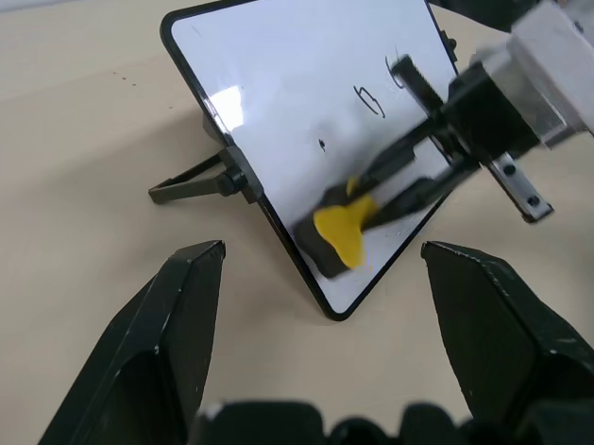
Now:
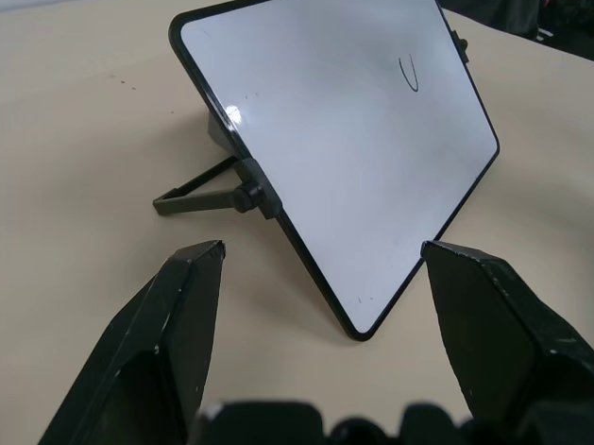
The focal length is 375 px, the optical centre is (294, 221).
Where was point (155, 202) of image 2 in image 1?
[150, 191]
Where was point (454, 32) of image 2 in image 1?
[443, 32]
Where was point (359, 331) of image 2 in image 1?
[336, 311]
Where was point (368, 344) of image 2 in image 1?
[345, 324]
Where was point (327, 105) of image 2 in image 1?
[311, 99]
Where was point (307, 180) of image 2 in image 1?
[289, 169]
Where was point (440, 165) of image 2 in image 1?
[424, 160]
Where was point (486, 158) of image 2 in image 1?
hidden
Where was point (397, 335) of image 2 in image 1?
[374, 317]
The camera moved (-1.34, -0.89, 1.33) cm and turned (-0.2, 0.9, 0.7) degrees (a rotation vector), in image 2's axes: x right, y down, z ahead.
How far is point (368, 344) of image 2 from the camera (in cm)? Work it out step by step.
In image 1: (345, 324)
Lens distortion: small
With the camera's turn undone = (345, 324) rotated by (0.2, -0.9, -0.7) degrees = (340, 322)
Shift in x = 340 - 368 = -28 px
Pixels from centre = 340 - 294 = 46 px
Depth = (focal length * move right - pixels from centre * move ahead) / shift = (375 * (-1.34) - 46 * 1.33) / (-28) = (-502.5 - 61.18) / (-28) = -563.68 / (-28) = 20.1 cm
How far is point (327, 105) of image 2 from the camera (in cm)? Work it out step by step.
In image 1: (311, 99)
Lens distortion: small
With the camera's turn undone = (311, 99) rotated by (0.2, -0.9, -0.7) degrees = (304, 97)
Shift in x = 304 - 327 = -23 px
Pixels from centre = 304 - 294 = 10 px
Depth = (focal length * move right - pixels from centre * move ahead) / shift = (375 * (-1.34) - 10 * 1.33) / (-23) = (-502.5 - 13.3) / (-23) = -515.8 / (-23) = 22.4 cm
